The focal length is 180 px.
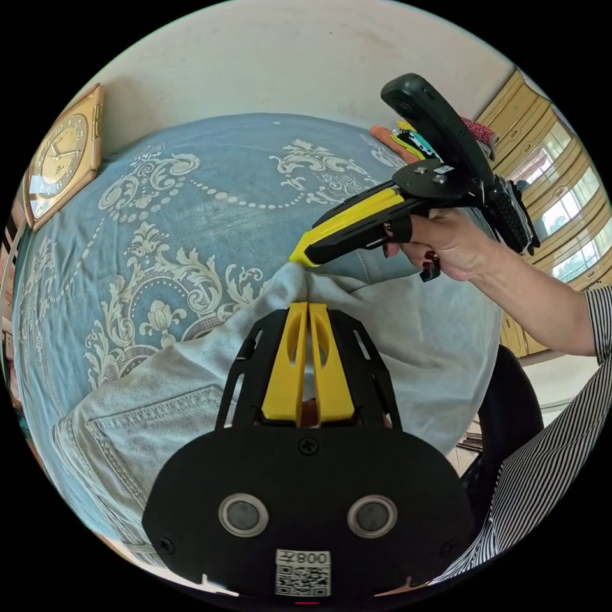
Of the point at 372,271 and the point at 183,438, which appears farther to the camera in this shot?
the point at 372,271

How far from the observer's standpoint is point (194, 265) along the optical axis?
0.757 feet

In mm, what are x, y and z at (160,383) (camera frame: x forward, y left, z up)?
(152, 168, -80)

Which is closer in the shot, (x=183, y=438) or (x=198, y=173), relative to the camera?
(x=183, y=438)

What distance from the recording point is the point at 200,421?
159 mm

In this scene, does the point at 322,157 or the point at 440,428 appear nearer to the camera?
the point at 440,428

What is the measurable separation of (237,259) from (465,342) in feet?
1.552

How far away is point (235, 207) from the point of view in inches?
11.08

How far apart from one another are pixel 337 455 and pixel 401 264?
1.256ft

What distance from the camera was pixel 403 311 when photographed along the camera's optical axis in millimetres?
274

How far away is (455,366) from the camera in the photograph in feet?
0.865

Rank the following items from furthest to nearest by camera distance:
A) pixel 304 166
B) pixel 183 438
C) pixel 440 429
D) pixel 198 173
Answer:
1. pixel 304 166
2. pixel 198 173
3. pixel 440 429
4. pixel 183 438

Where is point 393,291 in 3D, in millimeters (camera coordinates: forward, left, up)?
(283, -142, 36)

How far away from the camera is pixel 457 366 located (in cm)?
26.5

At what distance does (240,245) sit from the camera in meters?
0.262

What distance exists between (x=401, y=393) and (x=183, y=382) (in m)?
0.291

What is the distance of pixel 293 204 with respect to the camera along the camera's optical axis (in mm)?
318

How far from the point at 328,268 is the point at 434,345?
229 mm

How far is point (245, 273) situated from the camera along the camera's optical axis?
251mm

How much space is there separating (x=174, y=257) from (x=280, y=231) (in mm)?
181

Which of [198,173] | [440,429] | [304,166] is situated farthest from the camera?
[304,166]

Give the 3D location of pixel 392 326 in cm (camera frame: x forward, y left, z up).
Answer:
(25.7, -12.8, -2.1)

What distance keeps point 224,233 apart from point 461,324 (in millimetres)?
497
